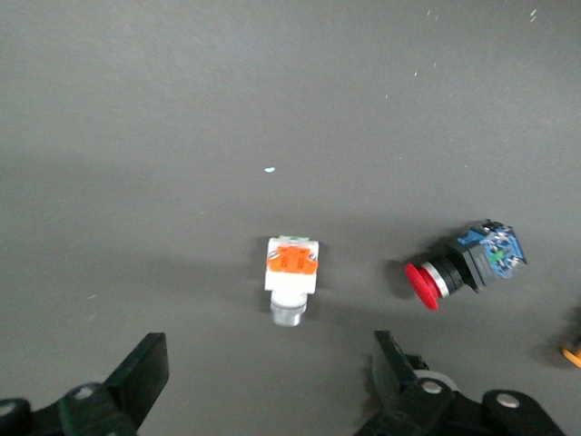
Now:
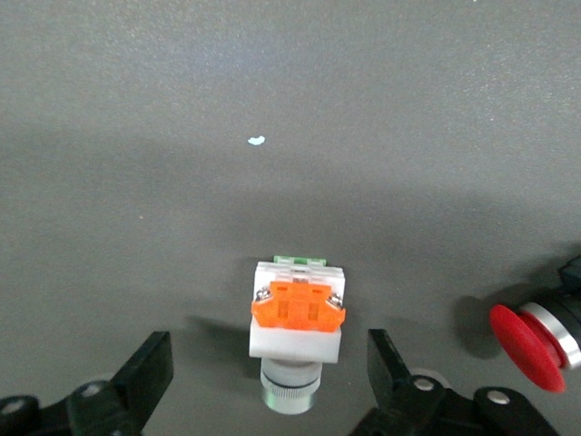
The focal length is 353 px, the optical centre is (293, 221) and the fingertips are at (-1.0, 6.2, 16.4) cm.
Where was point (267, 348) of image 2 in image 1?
[275, 284]
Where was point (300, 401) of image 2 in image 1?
[293, 317]
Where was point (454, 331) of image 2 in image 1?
[383, 279]
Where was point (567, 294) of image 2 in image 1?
[445, 257]
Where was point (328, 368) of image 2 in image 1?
[309, 296]
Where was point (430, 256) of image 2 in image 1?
[369, 235]
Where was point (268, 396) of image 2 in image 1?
[275, 315]
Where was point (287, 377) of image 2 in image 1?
[286, 302]
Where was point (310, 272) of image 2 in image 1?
[299, 243]
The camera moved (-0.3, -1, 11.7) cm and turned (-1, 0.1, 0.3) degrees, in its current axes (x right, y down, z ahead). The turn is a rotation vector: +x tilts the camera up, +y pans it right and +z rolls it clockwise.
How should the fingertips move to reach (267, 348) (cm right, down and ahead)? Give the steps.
Match in image 1: (275, 284)
Lens distortion: small
Corrected for the turn = (275, 284) rotated by (1, -0.1, -0.3) degrees = (275, 278)
Shift in y = 278 - 348 = -70 px
Pixels from centre = 278 - 221 = 57 px
Depth = (focal length * move down - pixels from centre * move ahead) / shift = (353 * (-1) - 57 * 11.7) / (-70) = (-353 - 666.9) / (-70) = -1019.9 / (-70) = 14.6 cm
Right of the camera = (x - centre x) * depth / focal length = (267 - 293) * 14.6 / 353 = -1.1 cm
Down from the camera = (y - centre y) * depth / focal length = (348 - 221) * 14.6 / 353 = 5.3 cm
From the fingertips = (right, down, depth) - fingertips = (-1.1, 5.3, 14.6) - (-1.0, 6.2, 16.4) = (-0.1, -0.9, -1.8) cm
Between the fingers? maybe
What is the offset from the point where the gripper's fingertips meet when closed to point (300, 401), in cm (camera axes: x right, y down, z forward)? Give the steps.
Match in image 1: (293, 317)
Lens distortion: small
Corrected for the turn = (293, 317) rotated by (1, -0.1, -0.3) degrees = (293, 310)
Shift in y = 310 - 401 = -91 px
Pixels from centre = 310 - 221 = 89 px
Depth = (focal length * move down - pixels from centre * move ahead) / shift = (353 * (-1) - 89 * 11.7) / (-91) = (-353 - 1041.3) / (-91) = -1394.3 / (-91) = 15.3 cm
Right of the camera = (x - centre x) * depth / focal length = (300 - 293) * 15.3 / 353 = 0.3 cm
Down from the camera = (y - centre y) * depth / focal length = (401 - 221) * 15.3 / 353 = 7.8 cm
From the fingertips = (right, down, depth) - fingertips = (0.3, 7.8, 15.3) - (-1.0, 6.2, 16.4) = (1.3, 1.6, -1.1) cm
Between the fingers? maybe
